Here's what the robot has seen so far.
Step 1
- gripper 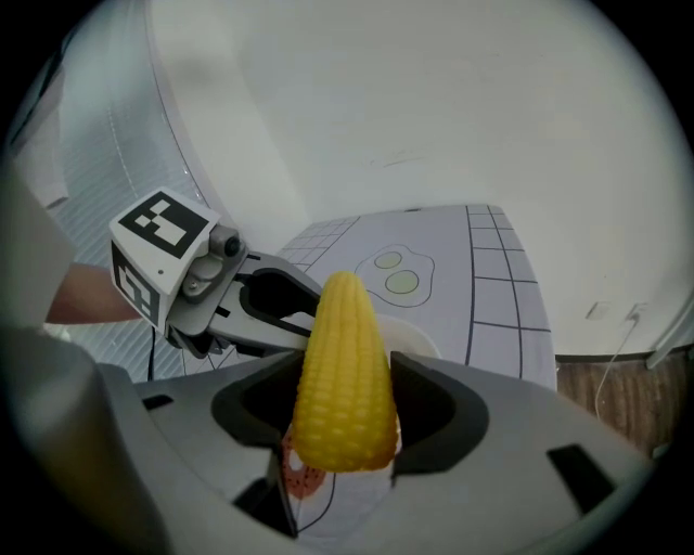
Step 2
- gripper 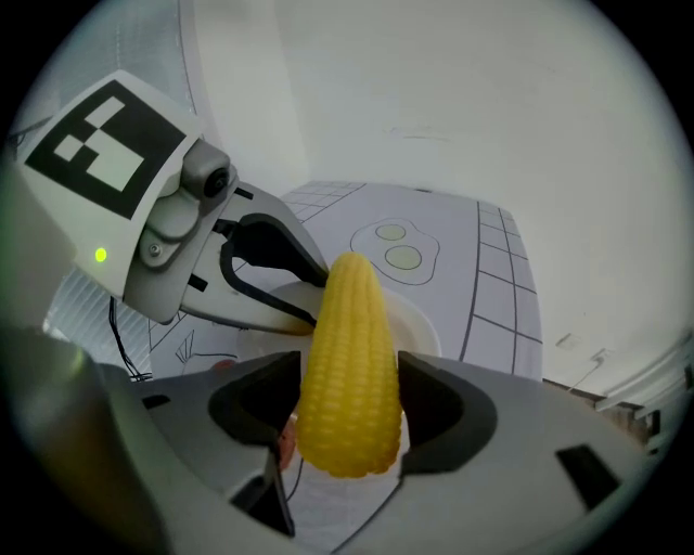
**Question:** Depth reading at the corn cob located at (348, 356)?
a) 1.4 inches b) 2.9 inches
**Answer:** b

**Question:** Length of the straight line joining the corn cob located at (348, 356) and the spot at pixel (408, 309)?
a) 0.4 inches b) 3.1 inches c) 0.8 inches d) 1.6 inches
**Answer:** b

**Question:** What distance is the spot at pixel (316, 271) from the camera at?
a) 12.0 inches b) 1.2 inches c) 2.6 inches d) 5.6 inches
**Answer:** d

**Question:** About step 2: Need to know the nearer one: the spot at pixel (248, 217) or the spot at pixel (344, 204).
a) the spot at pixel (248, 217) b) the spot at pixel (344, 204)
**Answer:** a

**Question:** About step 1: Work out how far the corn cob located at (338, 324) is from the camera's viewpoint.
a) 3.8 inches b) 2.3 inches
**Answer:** a

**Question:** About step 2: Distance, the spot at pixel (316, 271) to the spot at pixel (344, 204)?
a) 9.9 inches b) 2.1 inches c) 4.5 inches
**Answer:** a

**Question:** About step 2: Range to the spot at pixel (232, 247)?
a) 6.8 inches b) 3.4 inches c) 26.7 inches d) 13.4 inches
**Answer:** b

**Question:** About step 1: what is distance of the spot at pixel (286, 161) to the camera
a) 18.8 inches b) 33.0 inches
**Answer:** a

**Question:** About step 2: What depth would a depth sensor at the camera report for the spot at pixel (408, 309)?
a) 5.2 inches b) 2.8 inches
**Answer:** a

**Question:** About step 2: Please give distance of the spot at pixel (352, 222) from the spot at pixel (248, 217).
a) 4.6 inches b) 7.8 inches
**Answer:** b

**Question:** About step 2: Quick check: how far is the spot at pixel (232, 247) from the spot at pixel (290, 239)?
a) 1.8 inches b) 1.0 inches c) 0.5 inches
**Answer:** a

